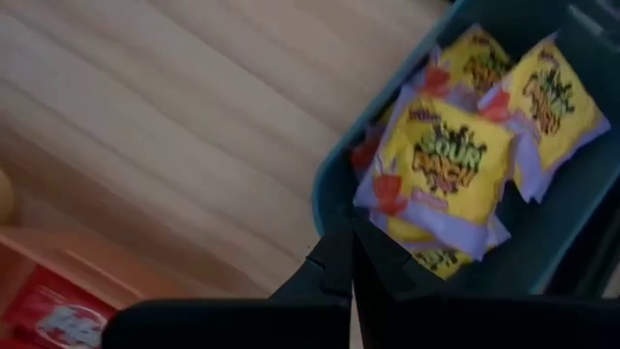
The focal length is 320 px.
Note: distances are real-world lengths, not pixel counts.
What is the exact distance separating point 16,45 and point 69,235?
0.131 meters

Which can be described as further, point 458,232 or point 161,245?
point 161,245

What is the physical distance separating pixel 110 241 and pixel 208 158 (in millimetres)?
83

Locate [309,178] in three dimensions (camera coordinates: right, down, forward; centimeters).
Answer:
(-0.3, 0.1, 22.0)

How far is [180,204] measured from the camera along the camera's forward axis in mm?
210

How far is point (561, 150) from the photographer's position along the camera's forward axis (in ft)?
0.631

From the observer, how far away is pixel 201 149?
214mm

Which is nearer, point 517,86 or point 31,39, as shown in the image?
point 517,86

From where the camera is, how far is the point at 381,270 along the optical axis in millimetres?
68

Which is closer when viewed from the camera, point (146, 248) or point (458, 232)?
point (458, 232)

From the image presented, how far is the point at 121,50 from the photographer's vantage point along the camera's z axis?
21.3 cm

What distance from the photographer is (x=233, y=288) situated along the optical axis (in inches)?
8.26

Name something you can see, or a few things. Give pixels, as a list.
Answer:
- dark teal tray (333,184)

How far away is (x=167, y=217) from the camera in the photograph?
0.684ft

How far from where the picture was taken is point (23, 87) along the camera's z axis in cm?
20.5

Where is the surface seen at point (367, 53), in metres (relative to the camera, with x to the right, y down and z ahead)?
(0.040, -0.091, 0.230)

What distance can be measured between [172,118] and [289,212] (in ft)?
0.335

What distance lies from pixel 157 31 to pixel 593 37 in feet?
0.912
